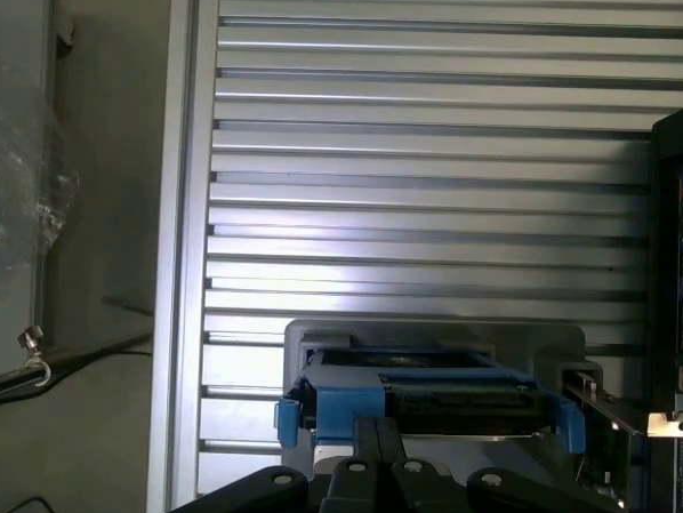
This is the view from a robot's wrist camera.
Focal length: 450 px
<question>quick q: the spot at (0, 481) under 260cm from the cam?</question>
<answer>Yes</answer>
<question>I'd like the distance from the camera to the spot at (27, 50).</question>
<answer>112.5cm</answer>
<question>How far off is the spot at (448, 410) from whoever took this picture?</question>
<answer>17.2cm</answer>
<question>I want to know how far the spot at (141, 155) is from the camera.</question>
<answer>120.0cm</answer>
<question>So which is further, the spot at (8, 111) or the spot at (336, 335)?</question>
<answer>The spot at (8, 111)</answer>
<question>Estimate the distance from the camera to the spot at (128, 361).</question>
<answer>117.6cm</answer>
